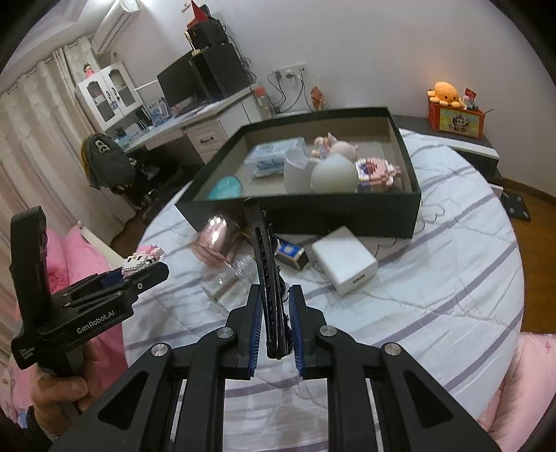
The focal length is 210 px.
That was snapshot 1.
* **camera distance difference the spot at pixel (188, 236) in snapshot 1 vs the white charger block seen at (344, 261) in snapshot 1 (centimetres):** 12.4
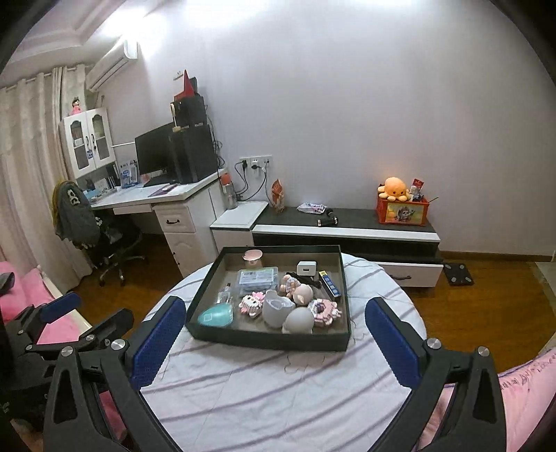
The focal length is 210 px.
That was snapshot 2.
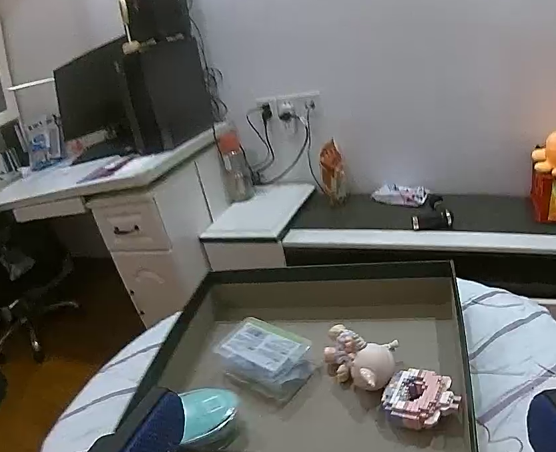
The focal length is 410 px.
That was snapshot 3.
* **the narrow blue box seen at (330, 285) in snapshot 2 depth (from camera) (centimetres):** 41.2
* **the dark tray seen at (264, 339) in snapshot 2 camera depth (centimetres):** 30.5
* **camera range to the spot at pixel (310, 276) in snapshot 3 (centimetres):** 44.6
